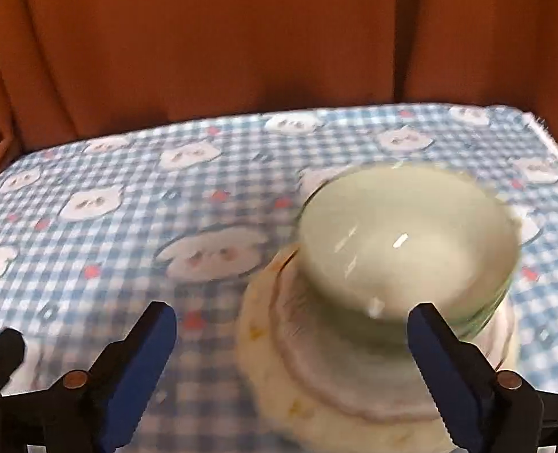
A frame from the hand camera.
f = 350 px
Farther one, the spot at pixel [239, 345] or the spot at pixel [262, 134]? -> spot at pixel [262, 134]
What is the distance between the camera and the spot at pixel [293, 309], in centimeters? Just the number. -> 24.3
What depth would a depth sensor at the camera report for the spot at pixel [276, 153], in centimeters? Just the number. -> 50.7
